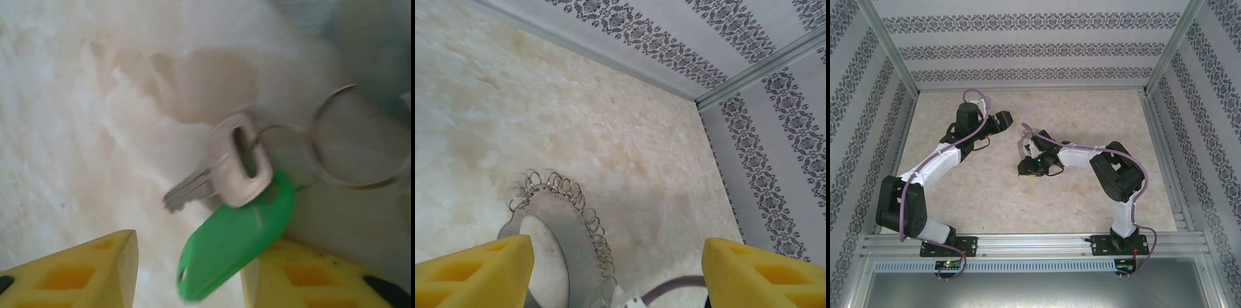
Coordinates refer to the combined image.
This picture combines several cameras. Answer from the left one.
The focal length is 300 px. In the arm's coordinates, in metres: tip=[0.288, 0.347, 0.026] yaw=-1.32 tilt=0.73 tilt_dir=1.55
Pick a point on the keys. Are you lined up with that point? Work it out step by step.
Keys: pixel (227, 172)
Spot straight below the gripper: (213, 226)
Error right in the picture ≈ 0.011 m
Error up in the picture ≈ 0.026 m
Picture right, in the arm's axes = (cos(yaw), sin(yaw)) = (cos(-1.32), sin(-1.32)) = (0.248, -0.969)
Picture up, in the arm's axes = (-sin(yaw), cos(yaw)) = (0.969, 0.248)
Move = error right × picture right + error up × picture up = 0.011 × (0.248, -0.969) + 0.026 × (0.969, 0.248) = (0.028, -0.004) m
Goal = tip + move = (0.288, 0.347) + (0.028, -0.004) = (0.316, 0.343) m
Distance to move = √(0.028² + (-0.004)²) = 0.028 m
Lined up (within 0.02 m)? 0.028 ≥ 0.02, so no
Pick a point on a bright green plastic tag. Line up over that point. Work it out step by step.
Bright green plastic tag: pixel (236, 239)
Spot straight below the gripper: (213, 226)
Error right in the picture ≈ 0.020 m
Error up in the picture ≈ 0.014 m, ignoring height (the point only appears below the landing spot because of the viewpoint)
Picture right, in the arm's axes = (cos(yaw), sin(yaw)) = (cos(-1.32), sin(-1.32)) = (0.248, -0.969)
Picture up, in the arm's axes = (-sin(yaw), cos(yaw)) = (0.969, 0.248)
Move = error right × picture right + error up × picture up = 0.020 × (0.248, -0.969) + 0.014 × (0.969, 0.248) = (0.019, -0.016) m
Goal = tip + move = (0.288, 0.347) + (0.019, -0.016) = (0.307, 0.331) m
Distance to move = √(0.019² + (-0.016)²) = 0.025 m
Lined up already (within 0.02 m)? 0.025 ≥ 0.02, so no
